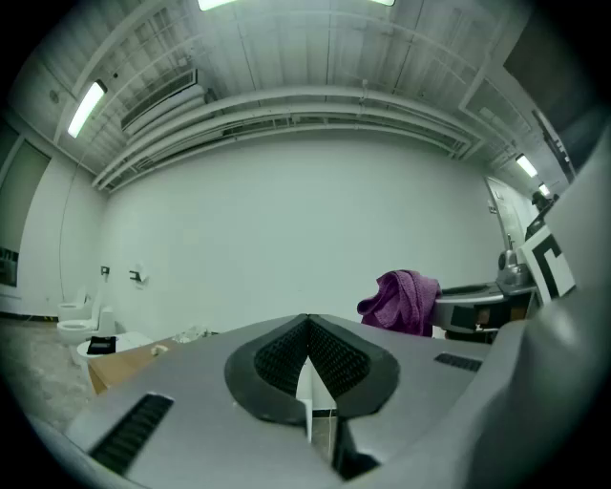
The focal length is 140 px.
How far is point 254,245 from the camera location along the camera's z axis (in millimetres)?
1087

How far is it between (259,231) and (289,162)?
74.2 centimetres

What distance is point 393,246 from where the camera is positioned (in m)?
1.06

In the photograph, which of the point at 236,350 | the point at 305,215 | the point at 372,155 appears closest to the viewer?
the point at 236,350

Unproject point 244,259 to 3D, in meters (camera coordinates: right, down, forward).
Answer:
(-0.478, 0.121, 1.062)

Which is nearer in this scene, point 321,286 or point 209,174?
point 321,286

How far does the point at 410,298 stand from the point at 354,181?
1313mm

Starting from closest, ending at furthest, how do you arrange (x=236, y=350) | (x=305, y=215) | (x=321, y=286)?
(x=236, y=350) < (x=321, y=286) < (x=305, y=215)

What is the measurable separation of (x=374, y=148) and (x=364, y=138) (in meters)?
0.18

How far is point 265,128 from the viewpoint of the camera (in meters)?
1.30

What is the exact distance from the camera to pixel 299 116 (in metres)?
1.18

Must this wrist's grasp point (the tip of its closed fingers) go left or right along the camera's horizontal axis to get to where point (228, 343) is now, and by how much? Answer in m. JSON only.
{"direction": "left", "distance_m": 0.050}

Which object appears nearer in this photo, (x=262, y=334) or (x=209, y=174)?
(x=262, y=334)

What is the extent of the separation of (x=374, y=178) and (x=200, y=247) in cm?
171.8

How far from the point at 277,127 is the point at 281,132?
0.08m

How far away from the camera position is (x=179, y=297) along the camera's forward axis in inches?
38.75

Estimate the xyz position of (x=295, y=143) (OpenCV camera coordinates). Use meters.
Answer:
(-0.120, -1.068, 1.357)

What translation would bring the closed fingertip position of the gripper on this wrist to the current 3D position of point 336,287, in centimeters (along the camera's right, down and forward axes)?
(20.4, 26.3, 88.2)

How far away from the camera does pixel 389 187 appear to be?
1.20 metres

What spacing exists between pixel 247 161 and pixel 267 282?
1.21 meters

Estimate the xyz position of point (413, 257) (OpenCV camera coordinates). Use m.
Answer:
(0.886, 0.114, 1.032)

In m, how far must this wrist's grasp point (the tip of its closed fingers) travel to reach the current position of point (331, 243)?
0.99

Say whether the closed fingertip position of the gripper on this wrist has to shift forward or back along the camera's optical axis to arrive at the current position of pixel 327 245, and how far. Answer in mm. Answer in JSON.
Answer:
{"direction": "forward", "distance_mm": 962}

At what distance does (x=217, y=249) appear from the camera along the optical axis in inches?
42.88

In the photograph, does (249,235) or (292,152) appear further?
(292,152)

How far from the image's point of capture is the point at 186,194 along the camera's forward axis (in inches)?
49.48

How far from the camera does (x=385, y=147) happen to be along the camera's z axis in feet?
4.40
